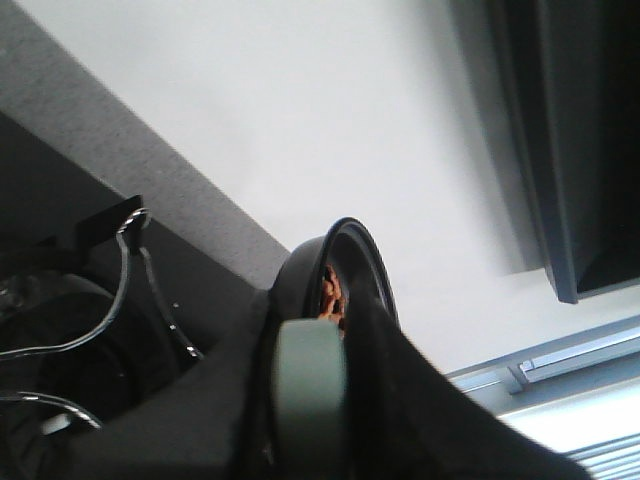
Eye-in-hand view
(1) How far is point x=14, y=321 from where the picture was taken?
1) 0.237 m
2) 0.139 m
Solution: 1)
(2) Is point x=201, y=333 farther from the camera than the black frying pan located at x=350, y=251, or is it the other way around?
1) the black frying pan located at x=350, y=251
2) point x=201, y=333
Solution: 2)
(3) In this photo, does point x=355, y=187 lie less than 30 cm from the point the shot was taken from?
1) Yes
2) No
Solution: 2)
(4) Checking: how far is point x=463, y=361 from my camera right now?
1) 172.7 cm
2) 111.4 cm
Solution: 2)
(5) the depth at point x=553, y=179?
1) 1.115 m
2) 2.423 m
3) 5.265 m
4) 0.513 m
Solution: 4)
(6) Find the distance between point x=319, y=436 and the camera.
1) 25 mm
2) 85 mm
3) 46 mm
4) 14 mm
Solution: 2)
